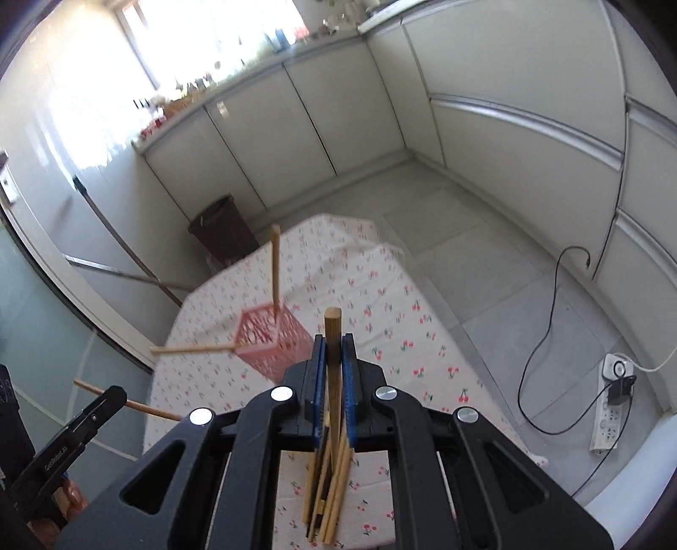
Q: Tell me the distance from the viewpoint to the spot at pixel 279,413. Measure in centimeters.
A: 7.0cm
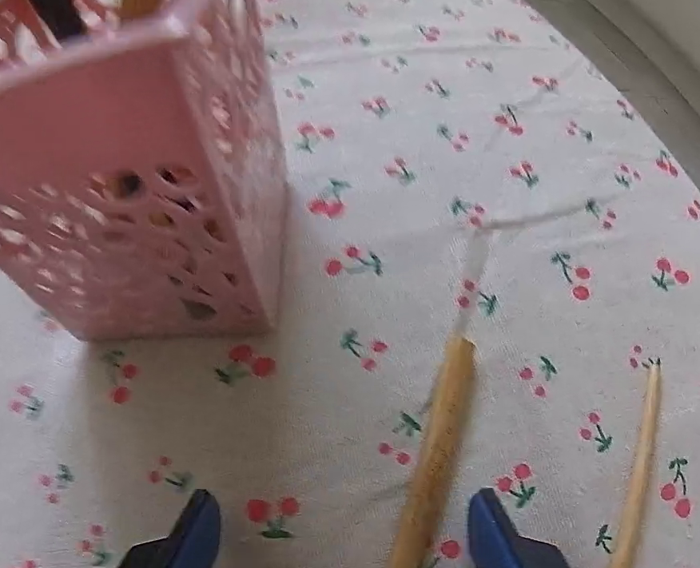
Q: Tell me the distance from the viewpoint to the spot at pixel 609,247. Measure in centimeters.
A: 16.1cm
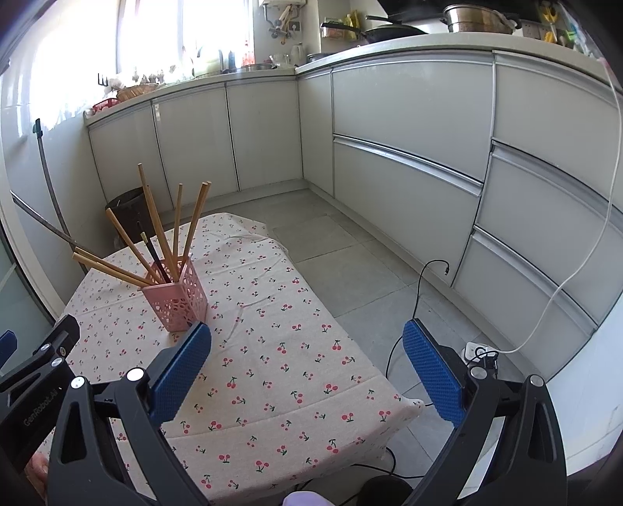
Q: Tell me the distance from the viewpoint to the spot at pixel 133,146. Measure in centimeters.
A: 91.4cm
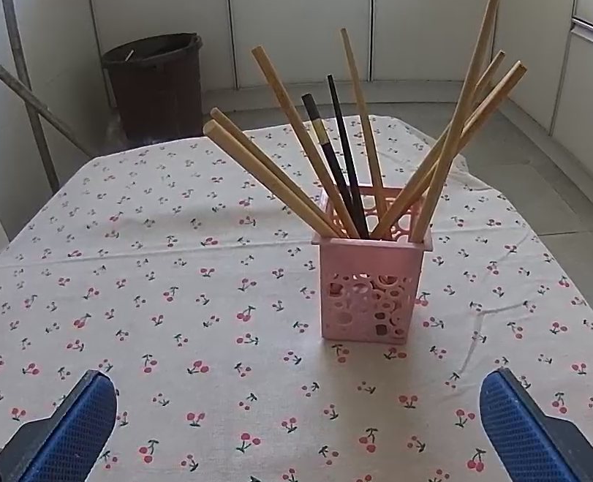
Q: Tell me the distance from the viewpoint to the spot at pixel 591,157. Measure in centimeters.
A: 87.4cm
